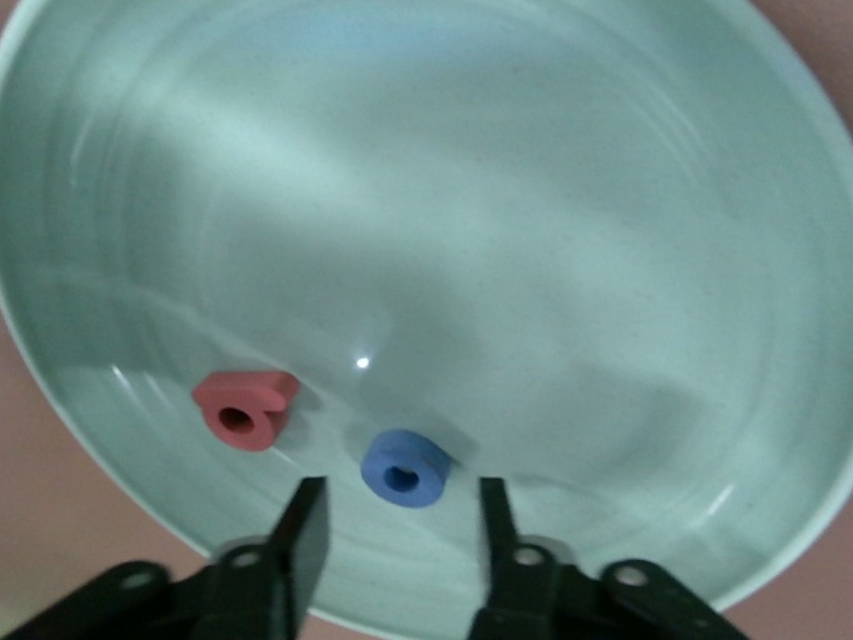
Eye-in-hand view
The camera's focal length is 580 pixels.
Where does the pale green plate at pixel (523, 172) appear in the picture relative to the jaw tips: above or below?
above
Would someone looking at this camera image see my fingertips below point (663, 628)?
no
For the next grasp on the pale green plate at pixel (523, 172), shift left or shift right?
right
